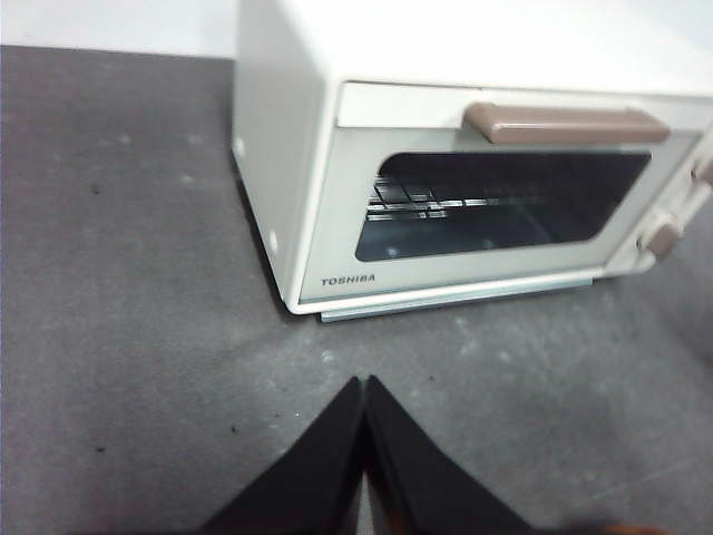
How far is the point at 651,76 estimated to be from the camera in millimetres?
331

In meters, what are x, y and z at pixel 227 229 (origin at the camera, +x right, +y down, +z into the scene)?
(-0.121, -0.034, 0.447)

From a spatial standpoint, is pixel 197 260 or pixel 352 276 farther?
pixel 197 260

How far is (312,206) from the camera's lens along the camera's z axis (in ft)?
0.965

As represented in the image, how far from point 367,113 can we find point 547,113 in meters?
0.105

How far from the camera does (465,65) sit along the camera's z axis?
0.270 meters

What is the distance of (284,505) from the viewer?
2.83 inches

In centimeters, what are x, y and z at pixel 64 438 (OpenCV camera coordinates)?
(-17.0, 9.7, 28.8)

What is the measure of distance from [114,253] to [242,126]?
146 mm

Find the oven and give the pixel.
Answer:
[468, 167]

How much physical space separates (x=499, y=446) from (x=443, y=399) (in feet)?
0.158

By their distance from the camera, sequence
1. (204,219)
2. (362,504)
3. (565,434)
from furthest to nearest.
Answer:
(204,219)
(565,434)
(362,504)

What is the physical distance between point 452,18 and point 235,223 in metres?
0.247

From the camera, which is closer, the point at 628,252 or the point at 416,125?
the point at 416,125

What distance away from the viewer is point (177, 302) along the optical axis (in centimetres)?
37.6

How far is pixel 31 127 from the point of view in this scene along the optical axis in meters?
0.486

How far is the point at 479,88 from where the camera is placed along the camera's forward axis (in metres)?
0.271

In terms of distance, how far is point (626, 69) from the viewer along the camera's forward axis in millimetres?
329
